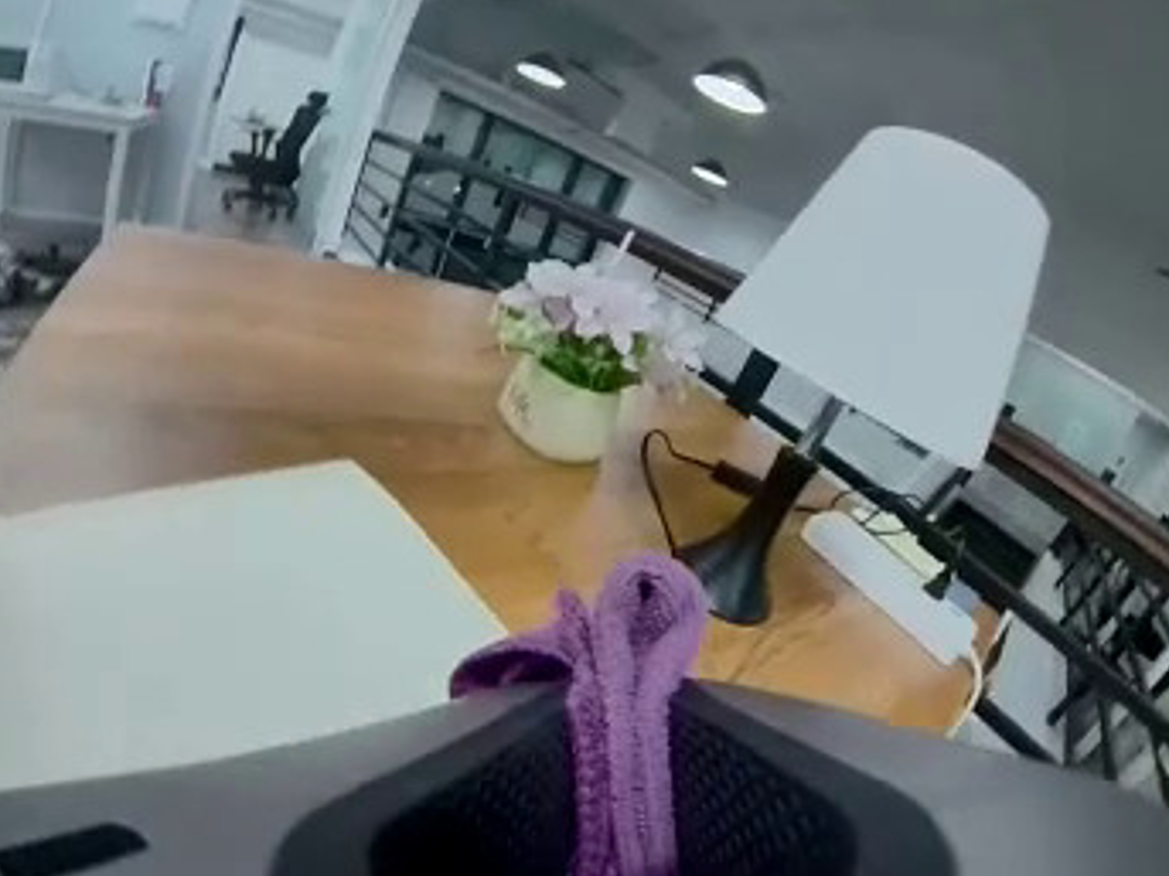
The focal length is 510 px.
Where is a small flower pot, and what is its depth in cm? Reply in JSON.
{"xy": [560, 420], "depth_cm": 48.4}
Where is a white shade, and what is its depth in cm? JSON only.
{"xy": [894, 291], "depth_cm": 27.1}
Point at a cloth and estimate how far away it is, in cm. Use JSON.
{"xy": [604, 656], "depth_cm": 9.9}
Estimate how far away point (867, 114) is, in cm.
357.7
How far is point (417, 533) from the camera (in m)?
0.240
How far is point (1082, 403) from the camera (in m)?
3.858
